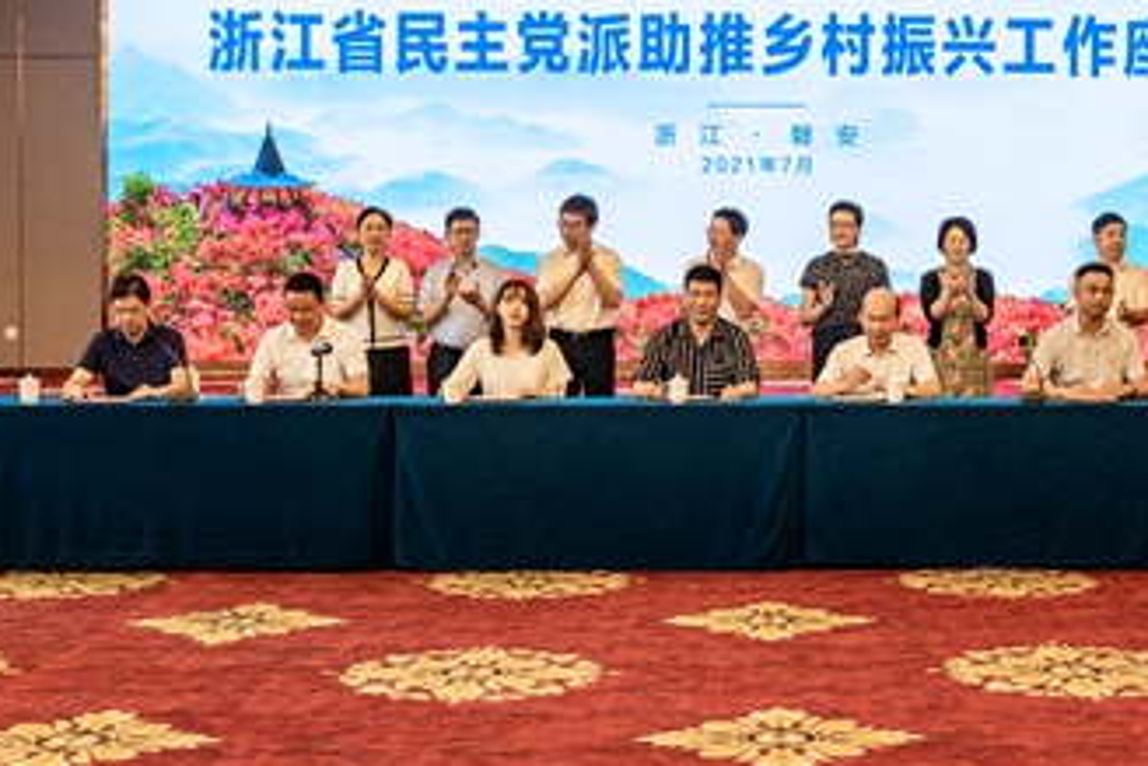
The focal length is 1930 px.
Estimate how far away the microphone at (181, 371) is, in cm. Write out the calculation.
Edge pixels: (180, 336), (179, 401)
Physical size across the line of sight ~ 29.9 cm
Size in the image = sqrt((180 - 179)**2 + (401 - 336)**2) = 65 px
Depth = focal length * physical size / size in the image = 1930 * 29.9 / 65 = 887.8 cm
